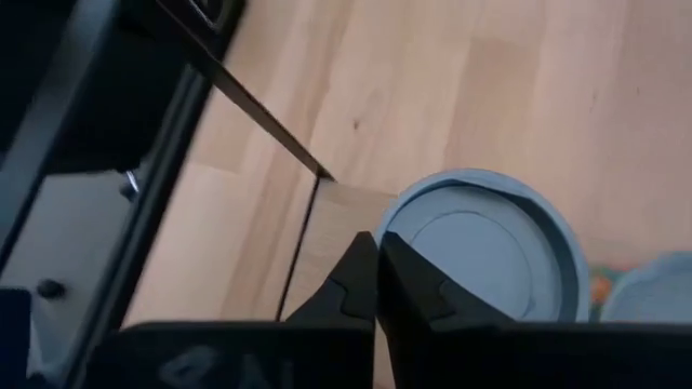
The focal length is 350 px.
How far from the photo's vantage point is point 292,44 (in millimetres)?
276

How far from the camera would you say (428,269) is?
0.078 metres

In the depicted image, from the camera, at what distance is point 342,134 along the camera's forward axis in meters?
0.251

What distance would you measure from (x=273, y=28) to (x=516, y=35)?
0.606 feet

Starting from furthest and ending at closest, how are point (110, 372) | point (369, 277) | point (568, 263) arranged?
point (568, 263), point (369, 277), point (110, 372)

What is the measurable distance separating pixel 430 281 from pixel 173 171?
25.2 cm

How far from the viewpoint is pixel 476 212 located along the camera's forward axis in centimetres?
11.5

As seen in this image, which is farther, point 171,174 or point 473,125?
point 171,174

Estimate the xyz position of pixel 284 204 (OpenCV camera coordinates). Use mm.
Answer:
(-42, 8, 246)

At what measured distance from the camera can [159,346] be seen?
0.034 m

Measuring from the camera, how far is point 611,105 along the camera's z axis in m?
0.223

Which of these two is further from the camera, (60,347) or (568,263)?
(60,347)

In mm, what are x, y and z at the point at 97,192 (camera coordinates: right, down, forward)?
(-862, 0, 1213)

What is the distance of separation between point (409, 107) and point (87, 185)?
1.374 m

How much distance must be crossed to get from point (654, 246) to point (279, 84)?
0.265m

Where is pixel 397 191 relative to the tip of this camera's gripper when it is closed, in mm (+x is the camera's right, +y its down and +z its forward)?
(24, -19, 125)

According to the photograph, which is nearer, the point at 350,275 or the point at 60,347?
the point at 350,275

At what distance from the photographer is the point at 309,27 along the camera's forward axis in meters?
0.277

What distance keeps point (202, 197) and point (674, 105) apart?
0.318m

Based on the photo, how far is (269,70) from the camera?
0.275 meters

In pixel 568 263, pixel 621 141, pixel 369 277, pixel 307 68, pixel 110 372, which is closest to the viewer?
pixel 110 372

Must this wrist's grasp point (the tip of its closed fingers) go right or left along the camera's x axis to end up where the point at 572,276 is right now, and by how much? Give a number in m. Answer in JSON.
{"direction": "right", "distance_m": 0.060}

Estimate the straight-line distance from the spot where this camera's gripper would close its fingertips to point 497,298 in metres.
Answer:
0.040

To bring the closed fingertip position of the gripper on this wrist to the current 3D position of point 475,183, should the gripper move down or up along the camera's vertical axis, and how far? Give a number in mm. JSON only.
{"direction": "up", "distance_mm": 22}

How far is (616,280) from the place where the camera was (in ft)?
0.650

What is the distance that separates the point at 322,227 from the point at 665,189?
209mm

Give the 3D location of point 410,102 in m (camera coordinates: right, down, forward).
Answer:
(0.046, -0.064, 0.247)
